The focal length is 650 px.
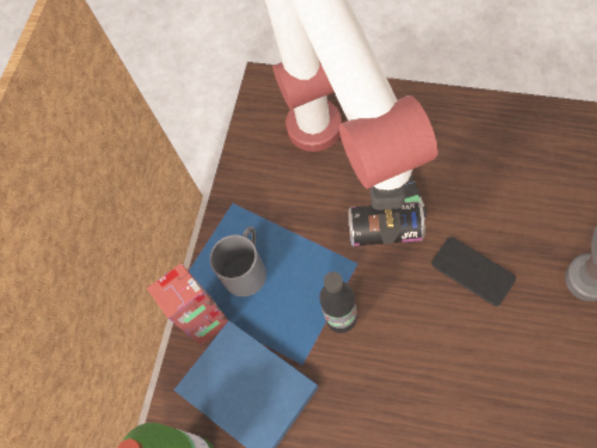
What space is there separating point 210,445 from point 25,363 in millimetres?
504

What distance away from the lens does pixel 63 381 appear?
1.583 metres

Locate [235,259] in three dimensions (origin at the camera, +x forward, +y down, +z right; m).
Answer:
(1.300, 0.069, -0.124)

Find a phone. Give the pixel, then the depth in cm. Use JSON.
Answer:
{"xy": [474, 271], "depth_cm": 122.6}

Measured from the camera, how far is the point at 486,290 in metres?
1.209

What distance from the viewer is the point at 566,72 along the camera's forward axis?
2.365m

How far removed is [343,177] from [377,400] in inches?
18.00

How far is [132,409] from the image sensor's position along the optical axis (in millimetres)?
2006

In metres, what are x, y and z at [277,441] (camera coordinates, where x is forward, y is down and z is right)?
(1.133, 0.377, -0.035)

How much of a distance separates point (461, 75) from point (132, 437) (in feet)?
6.303

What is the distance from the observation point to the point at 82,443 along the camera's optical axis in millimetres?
1720

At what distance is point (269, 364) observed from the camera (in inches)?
46.57

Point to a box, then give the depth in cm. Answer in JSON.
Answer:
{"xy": [188, 305], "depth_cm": 106.8}

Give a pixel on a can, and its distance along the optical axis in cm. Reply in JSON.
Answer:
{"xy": [368, 224], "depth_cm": 104.0}

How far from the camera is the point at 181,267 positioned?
1083 millimetres

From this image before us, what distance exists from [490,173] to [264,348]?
580 mm

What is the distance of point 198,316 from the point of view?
112.9 cm
